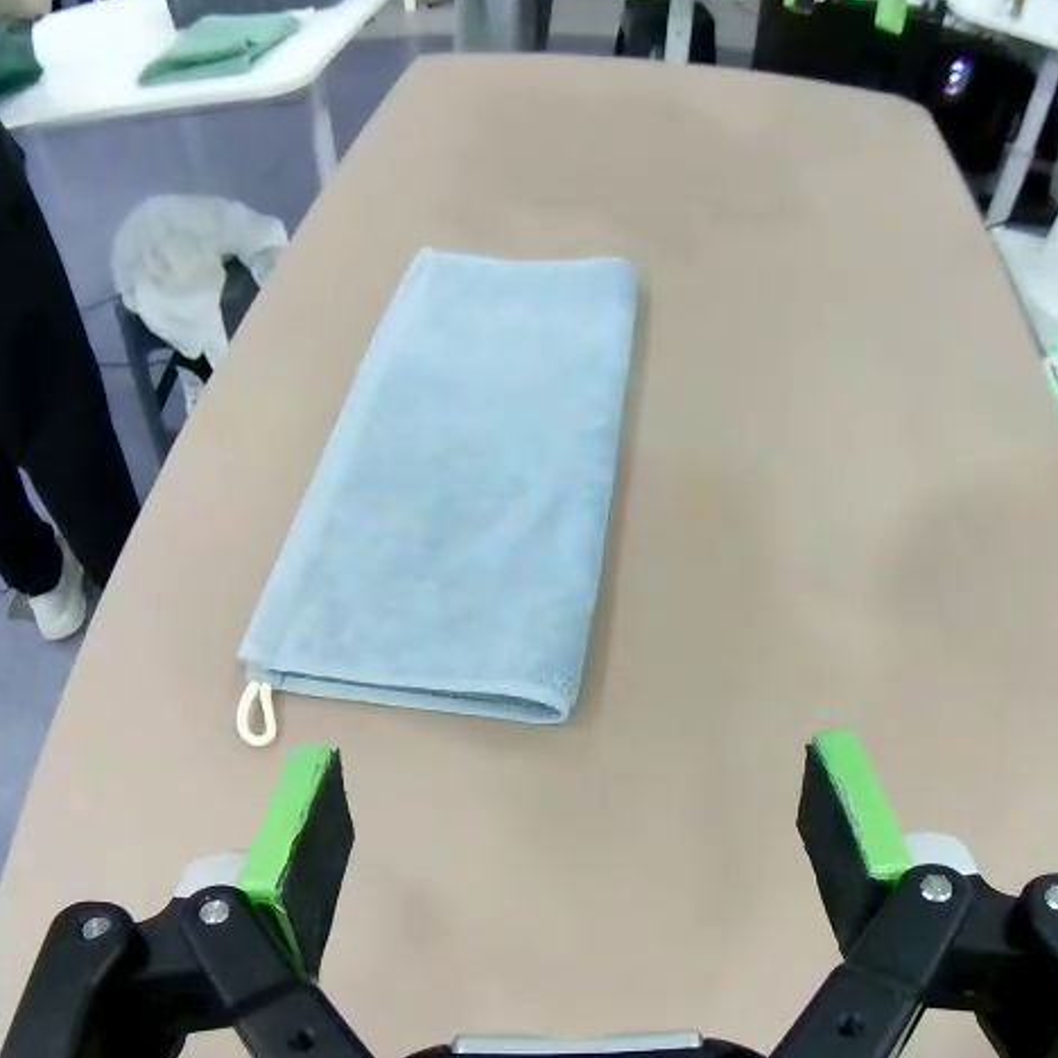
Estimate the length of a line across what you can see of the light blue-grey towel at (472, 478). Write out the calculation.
Real span: about 17.7 cm
Opposite edges: (321, 456), (612, 499)
Apparent span = sqrt((612 - 321)^2 + (499 - 456)^2) = 294 px
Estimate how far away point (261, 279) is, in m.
1.360
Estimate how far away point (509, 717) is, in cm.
38.7
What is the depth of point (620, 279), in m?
0.571
